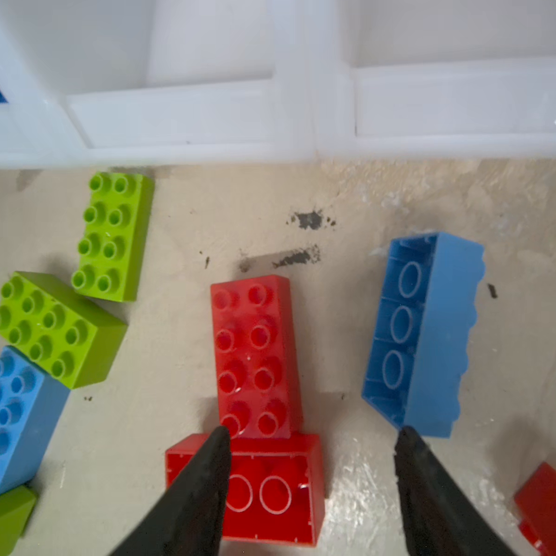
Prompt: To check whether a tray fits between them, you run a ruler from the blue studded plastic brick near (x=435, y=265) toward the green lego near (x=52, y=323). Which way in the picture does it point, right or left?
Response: left

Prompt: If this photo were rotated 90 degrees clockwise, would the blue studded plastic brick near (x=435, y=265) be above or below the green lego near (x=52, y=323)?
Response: below

